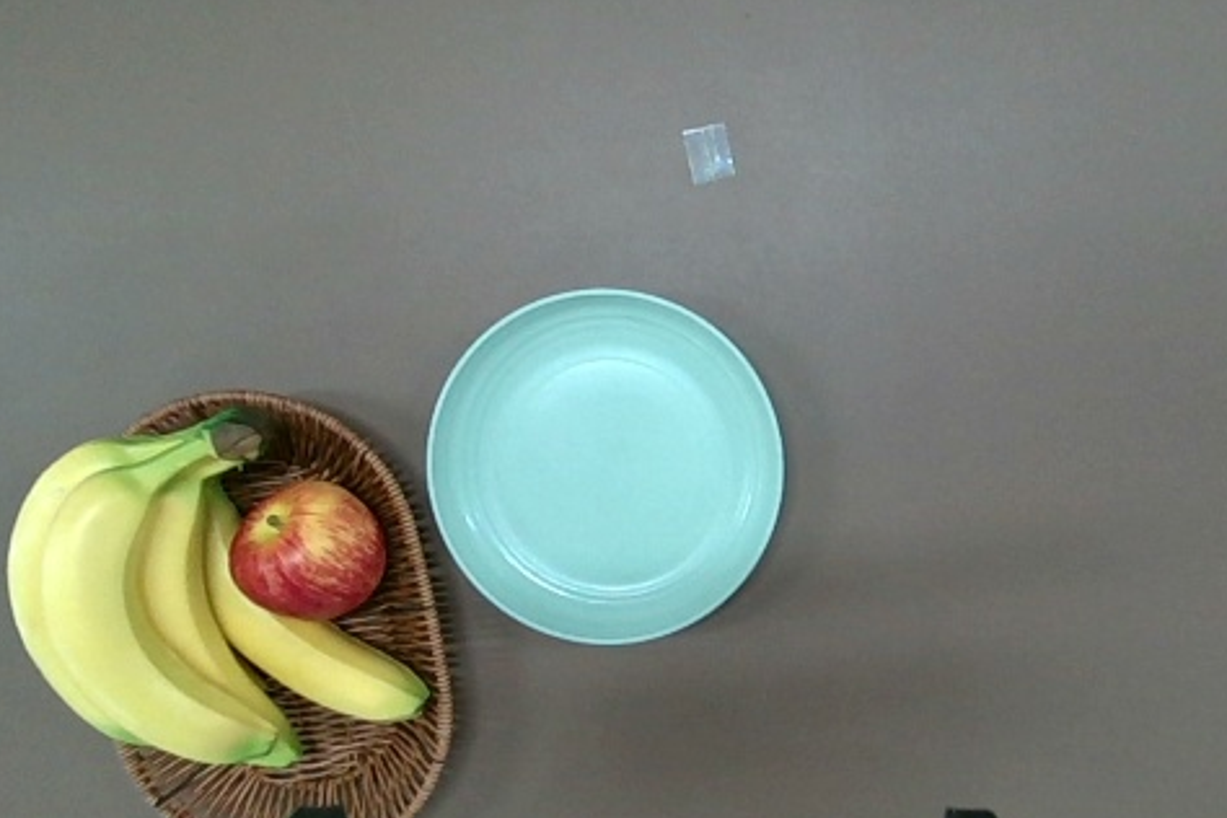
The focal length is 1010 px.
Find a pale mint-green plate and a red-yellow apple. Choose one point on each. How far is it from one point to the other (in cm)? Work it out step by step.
Pale mint-green plate: pixel (604, 438), depth: about 56.8 cm
Red-yellow apple: pixel (309, 550), depth: about 51.8 cm
Difference across the image: about 15.9 cm
Depth difference = 56.8 - 51.8 = 5.0 cm
Distance = sqrt(difference across the image^2 + depth difference^2) = sqrt(15.9^2 + 5.0^2) = 16.7 cm
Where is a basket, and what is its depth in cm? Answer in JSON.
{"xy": [374, 770], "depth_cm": 59.1}
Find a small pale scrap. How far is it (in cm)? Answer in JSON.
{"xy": [707, 143], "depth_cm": 55.4}
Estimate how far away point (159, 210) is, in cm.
57.6
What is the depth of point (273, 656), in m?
0.54
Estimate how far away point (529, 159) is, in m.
0.56
